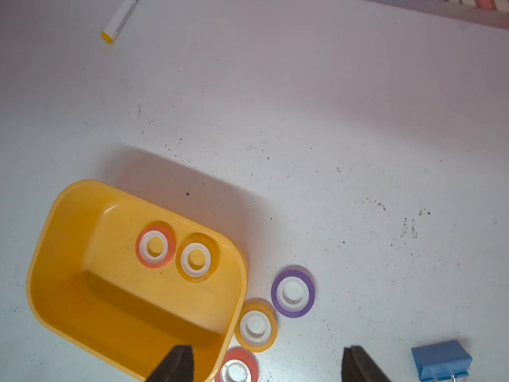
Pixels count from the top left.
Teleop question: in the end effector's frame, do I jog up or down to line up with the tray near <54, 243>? Shift down.
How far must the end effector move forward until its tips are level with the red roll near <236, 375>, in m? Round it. The red roll near <236, 375> is 0.14 m ahead.
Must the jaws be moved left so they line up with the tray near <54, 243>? Yep.
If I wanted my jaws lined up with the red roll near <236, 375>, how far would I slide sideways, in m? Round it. 0.05 m to the left or so.
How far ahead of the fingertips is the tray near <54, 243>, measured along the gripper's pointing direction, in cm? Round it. 20 cm from the fingertips.
